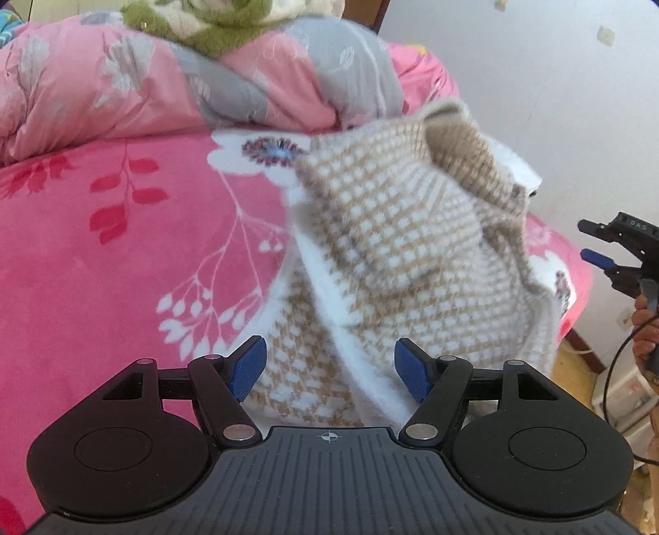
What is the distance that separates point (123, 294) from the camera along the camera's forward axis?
19.6cm

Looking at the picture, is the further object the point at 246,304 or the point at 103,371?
the point at 246,304

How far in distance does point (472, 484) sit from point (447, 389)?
36 mm

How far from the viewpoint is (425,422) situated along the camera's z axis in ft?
0.21

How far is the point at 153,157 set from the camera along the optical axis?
0.38 m

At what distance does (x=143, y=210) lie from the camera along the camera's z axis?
283mm

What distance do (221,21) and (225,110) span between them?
0.16 m

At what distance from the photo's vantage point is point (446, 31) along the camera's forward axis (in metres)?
1.24

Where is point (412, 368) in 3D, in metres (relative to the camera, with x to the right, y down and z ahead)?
(0.031, 0.037, 0.111)

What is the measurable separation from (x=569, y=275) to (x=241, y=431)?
2.151ft

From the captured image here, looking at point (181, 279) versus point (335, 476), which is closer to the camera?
point (335, 476)

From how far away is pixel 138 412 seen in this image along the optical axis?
59 mm

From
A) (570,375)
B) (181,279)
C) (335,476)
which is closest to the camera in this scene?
(335,476)

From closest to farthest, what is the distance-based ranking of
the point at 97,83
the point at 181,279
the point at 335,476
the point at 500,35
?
1. the point at 335,476
2. the point at 181,279
3. the point at 97,83
4. the point at 500,35

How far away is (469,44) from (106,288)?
71.32 inches

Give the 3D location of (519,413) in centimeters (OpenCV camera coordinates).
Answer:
(4.7, 3.5, 6.0)

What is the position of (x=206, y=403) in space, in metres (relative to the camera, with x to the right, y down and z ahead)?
(-0.031, 0.034, 0.069)

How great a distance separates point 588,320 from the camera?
917mm

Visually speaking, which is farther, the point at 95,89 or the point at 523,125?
the point at 523,125

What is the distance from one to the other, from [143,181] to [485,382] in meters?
0.40

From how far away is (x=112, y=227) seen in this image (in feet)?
0.81

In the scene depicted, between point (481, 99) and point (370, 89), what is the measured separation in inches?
42.28

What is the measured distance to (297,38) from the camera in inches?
17.21
